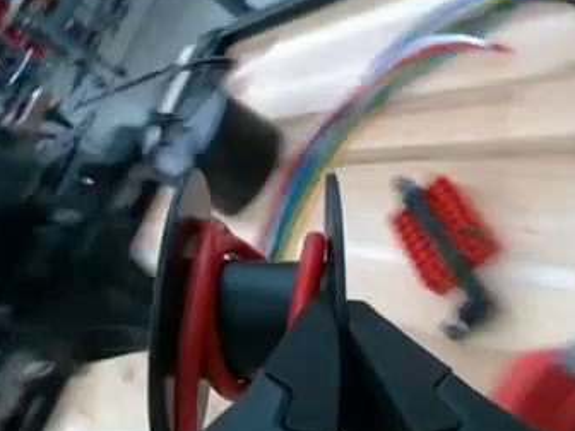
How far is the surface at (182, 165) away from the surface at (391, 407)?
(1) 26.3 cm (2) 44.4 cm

2

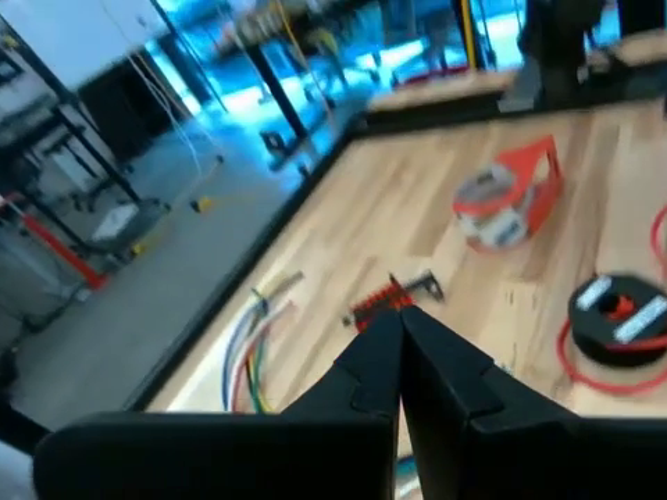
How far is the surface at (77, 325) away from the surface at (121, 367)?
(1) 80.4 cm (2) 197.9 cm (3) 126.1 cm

1

